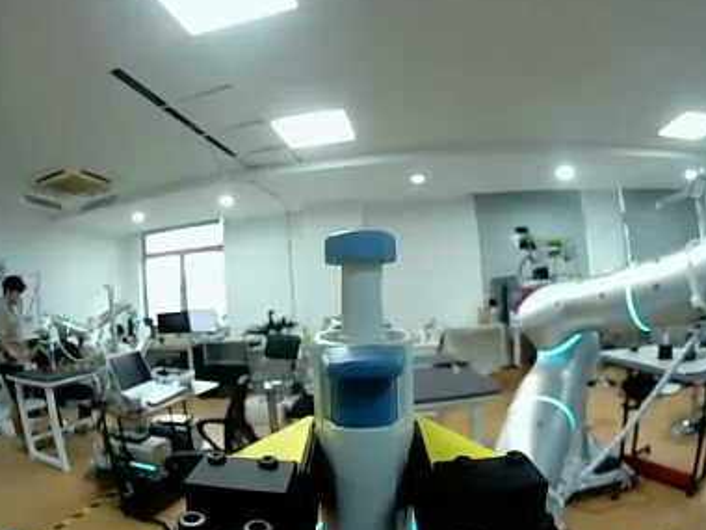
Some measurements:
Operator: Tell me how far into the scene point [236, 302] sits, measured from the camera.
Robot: 5.50m
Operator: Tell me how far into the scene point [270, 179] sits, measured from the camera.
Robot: 4.22m
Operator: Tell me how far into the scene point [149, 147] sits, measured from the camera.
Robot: 3.04m
